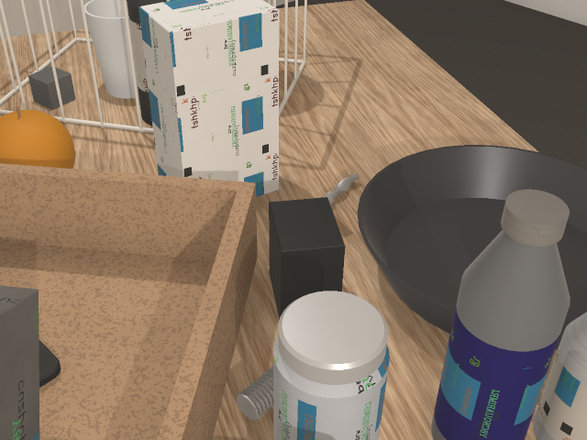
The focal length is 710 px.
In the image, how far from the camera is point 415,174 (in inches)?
25.41

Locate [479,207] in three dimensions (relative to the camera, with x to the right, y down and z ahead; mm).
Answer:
(170, -11, 651)

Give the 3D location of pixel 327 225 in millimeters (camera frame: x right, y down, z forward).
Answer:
(25, 4, 512)

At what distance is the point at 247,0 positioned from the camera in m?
0.59

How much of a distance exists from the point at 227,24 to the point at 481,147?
26.4 centimetres

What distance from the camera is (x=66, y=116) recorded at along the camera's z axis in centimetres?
78.8

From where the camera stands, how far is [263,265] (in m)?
0.59

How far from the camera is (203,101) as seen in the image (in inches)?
22.76

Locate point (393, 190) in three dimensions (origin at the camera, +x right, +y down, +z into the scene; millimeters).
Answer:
(89, -26, 629)

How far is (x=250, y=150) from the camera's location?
63.2 cm

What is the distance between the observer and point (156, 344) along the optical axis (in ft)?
1.67

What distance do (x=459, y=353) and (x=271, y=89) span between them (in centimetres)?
30.4

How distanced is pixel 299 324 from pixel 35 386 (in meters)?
0.18

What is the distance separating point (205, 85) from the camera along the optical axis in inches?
22.51

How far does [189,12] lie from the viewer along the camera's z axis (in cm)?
56.4

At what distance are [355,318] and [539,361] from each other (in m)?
0.10

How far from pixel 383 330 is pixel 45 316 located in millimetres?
286

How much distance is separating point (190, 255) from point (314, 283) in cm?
12.7
